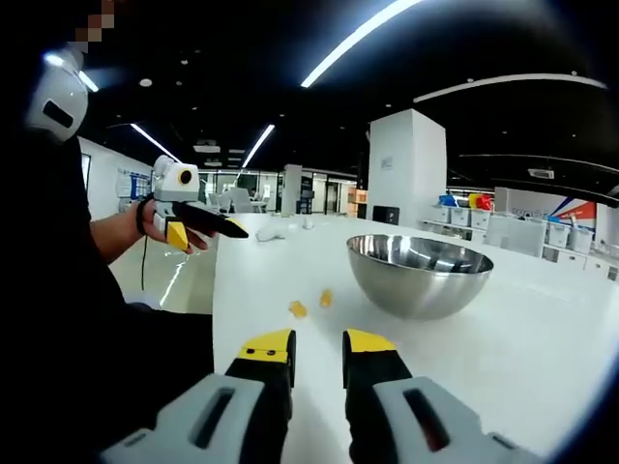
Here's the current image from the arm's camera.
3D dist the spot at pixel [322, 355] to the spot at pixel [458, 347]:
15 cm
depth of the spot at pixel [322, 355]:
17 cm
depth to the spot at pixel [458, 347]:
16 cm
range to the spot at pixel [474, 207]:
197 cm
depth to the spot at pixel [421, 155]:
277 cm
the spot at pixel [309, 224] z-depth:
102 cm
